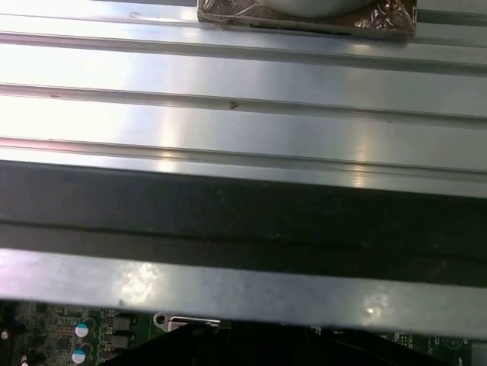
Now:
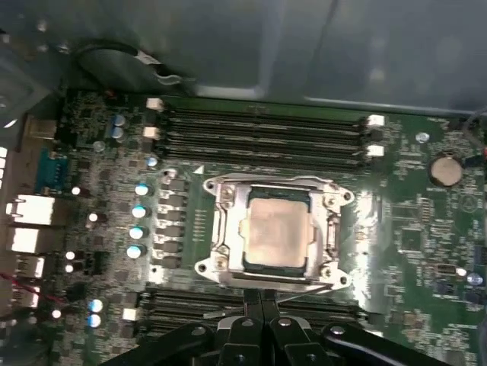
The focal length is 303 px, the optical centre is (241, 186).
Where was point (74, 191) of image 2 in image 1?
[2, 336]
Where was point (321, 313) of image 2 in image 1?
out of view
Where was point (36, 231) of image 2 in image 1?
out of view
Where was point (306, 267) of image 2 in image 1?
out of view
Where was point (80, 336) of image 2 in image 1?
out of view
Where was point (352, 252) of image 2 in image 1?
out of view
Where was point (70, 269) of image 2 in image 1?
out of view
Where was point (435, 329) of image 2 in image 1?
out of view
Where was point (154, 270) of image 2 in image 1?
out of view
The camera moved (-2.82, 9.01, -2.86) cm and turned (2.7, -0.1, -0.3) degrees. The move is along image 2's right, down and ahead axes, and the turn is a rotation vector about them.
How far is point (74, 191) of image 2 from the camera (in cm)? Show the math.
Match in image 1: (2, 336)
Lens distortion: small
With the camera's turn undone = (2, 336) rotated by (-2.7, 0.1, 0.3) degrees = (-4, 353)
Disparity in y = 353 - 191 = 162 px
Pixels from centre = 353 - 186 = 167 px
Depth = (focal length × move down - pixels from centre × move ahead) / disparity = (303 × 9.01 - 167 × (-2.86)) / 162 = (2730.03 - (-477.62)) / 162 = 3207.65 / 162 = 19.8 cm
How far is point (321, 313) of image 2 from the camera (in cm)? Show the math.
Match in image 1: out of view, so can't triangulate
Depth by eye ≈ 19.5 cm
